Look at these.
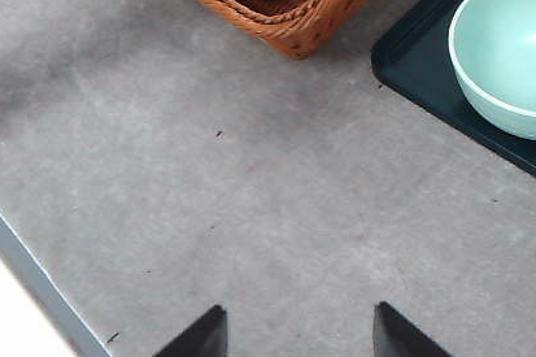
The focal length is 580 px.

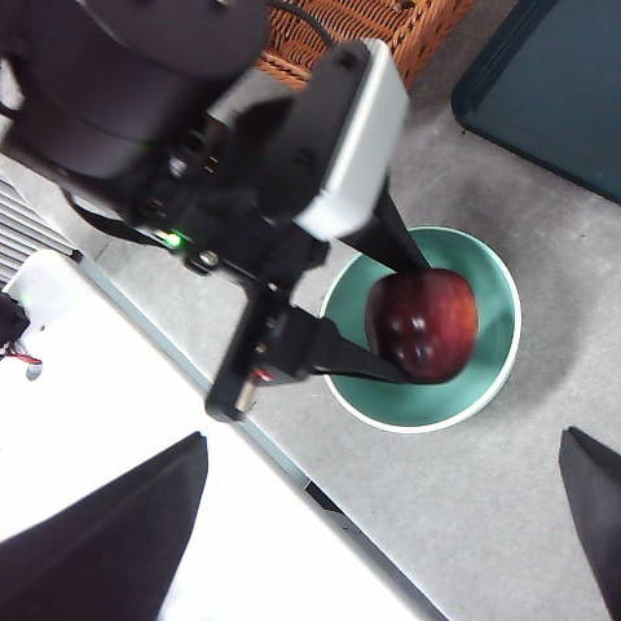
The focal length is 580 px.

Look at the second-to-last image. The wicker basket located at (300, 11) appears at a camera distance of 381 millimeters.
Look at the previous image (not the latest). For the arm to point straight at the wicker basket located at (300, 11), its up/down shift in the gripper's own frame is 39 millimeters up.
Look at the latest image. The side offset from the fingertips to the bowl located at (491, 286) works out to 61 millimeters right.
